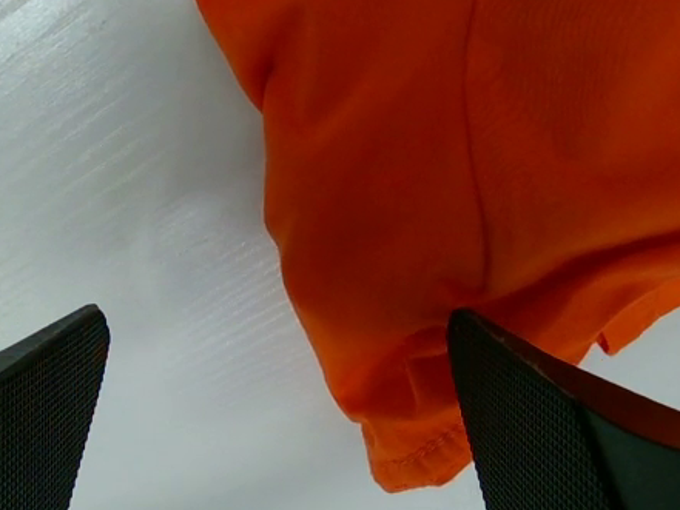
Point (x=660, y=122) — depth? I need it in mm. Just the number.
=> 140
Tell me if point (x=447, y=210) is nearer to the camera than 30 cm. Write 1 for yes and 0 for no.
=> 1
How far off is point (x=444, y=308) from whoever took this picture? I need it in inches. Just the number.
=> 6.1
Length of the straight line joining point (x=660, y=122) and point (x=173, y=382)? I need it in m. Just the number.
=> 0.155
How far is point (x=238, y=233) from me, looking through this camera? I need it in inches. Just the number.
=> 6.6
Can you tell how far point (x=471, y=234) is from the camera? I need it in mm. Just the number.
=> 146
